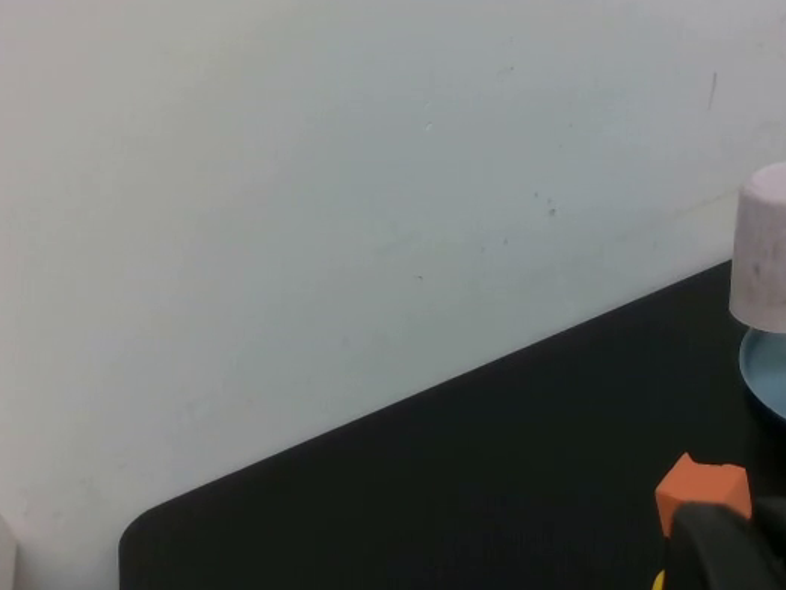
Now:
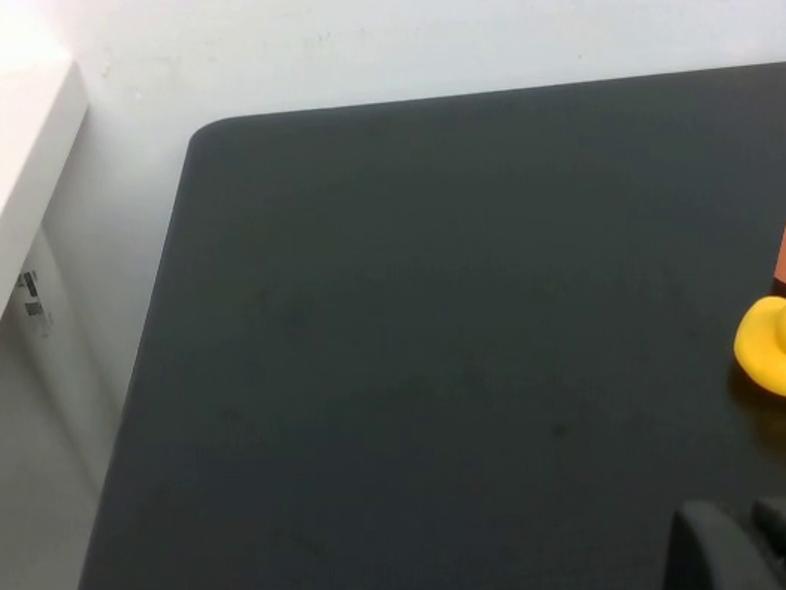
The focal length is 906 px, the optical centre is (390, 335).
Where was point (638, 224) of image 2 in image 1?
[538, 513]
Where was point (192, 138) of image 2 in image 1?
[120, 542]
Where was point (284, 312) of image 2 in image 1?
out of view
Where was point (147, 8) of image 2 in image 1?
[51, 447]
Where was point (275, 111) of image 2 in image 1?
[190, 489]
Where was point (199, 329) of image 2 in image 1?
out of view
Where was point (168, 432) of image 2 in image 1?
out of view
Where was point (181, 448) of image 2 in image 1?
out of view
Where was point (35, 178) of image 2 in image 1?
out of view
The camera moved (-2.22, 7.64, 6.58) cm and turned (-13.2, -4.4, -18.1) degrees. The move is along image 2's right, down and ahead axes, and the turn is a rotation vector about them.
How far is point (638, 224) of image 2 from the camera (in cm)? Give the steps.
Match in image 1: (538, 513)
Lens distortion: small
With the camera's turn undone = (538, 513) rotated by (13.2, 4.4, 18.1) degrees = (575, 354)
Shift in y = 354 − 224 = 130 px
Pixels from centre = 354 − 335 = 19 px
Depth = (focal length × move down − pixels from centre × move ahead) / shift = (906 × 7.64 − 19 × 6.58) / 130 = (6921.84 − 125.02) / 130 = 6796.82 / 130 = 52.3 cm
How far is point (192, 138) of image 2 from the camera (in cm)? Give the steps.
Match in image 1: (120, 542)
Lens distortion: small
With the camera's turn undone = (120, 542) rotated by (13.2, 4.4, 18.1) degrees = (180, 252)
Shift in y = 252 − 138 = 114 px
Pixels from centre = 252 − 335 = -83 px
Depth = (focal length × move down − pixels from centre × move ahead) / shift = (906 × 7.64 − (-83) × 6.58) / 114 = (6921.84 − (-546.14)) / 114 = 7467.98 / 114 = 65.5 cm
